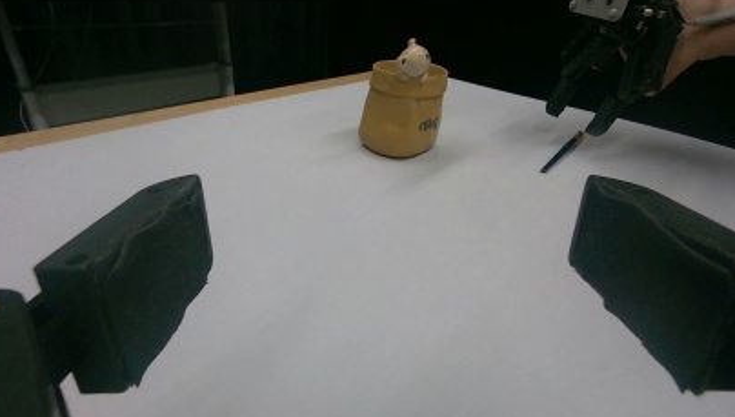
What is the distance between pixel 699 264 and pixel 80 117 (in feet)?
6.21

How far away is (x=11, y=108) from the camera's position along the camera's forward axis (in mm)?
1436

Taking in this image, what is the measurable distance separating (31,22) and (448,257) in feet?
6.40

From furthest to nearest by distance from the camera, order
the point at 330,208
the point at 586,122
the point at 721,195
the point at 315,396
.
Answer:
the point at 586,122 > the point at 721,195 > the point at 330,208 > the point at 315,396

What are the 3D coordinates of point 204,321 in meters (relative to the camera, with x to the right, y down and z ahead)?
(-0.081, 0.056, 0.196)

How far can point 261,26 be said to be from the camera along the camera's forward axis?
7.416 ft

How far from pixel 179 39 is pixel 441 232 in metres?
2.09

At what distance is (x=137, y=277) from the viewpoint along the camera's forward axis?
0.07 meters

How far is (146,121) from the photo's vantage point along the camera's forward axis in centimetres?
46.5

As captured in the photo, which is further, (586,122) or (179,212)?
(586,122)

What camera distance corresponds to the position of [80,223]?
0.26 meters

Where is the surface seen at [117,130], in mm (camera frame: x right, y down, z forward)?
(-254, -79, 395)

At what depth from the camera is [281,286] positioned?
222mm

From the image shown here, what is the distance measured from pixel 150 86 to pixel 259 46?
2.709ft

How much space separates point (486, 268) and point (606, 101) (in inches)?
10.87

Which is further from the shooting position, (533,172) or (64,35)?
(64,35)

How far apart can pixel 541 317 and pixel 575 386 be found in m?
0.04

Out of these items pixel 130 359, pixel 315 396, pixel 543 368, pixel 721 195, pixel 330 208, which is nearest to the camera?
pixel 130 359

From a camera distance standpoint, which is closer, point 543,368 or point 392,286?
point 543,368

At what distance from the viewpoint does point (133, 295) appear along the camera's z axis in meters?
0.07

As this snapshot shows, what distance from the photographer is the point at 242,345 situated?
186mm

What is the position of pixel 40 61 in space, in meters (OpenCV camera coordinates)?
(-1.296, -0.585, 1.541)

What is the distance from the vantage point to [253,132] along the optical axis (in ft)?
1.38
